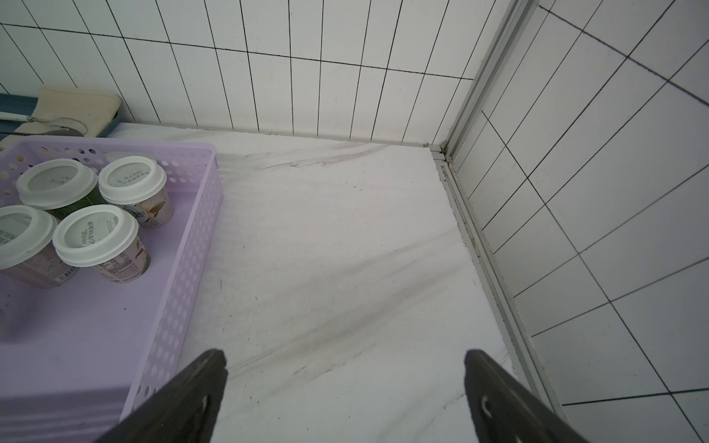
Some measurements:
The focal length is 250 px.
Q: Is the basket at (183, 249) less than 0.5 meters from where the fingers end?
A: Yes
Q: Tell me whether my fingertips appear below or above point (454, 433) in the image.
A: Above
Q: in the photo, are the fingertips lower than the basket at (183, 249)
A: Yes
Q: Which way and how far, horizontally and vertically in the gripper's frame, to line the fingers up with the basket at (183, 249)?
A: 0.178 meters left; 0.058 meters down
